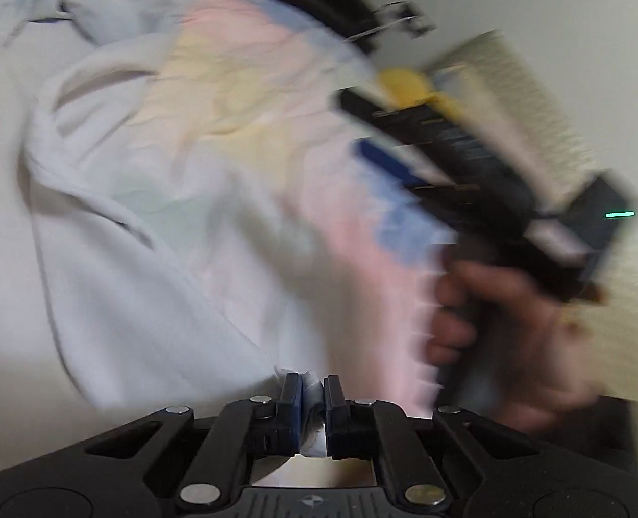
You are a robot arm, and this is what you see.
Q: Any idea how far the pastel bedspread near 236,99 is from the white garment near 62,257, in mm? Answer in a sentence.
A: It's about 296 millimetres.
Q: Need depth of the white garment near 62,257 from the camera. (in mm) Tell me briefly.
A: 142 millimetres or so.
Q: Give me the depth of the pastel bedspread near 236,99. (in mm) Answer in a sentence.
A: I'd say 382 millimetres.
Q: So how far away from us is pixel 373,76 in this picture, in mm? Answer in a sentence.
A: It's roughly 914 millimetres from the lens.
Q: How far is pixel 111,135 from where the picture was taken, in mm? Answer in a sentence.
A: The depth is 234 millimetres.
Q: What's the camera depth reading for pixel 540,114, in mm? Tell me briefly.
A: 1091 millimetres.
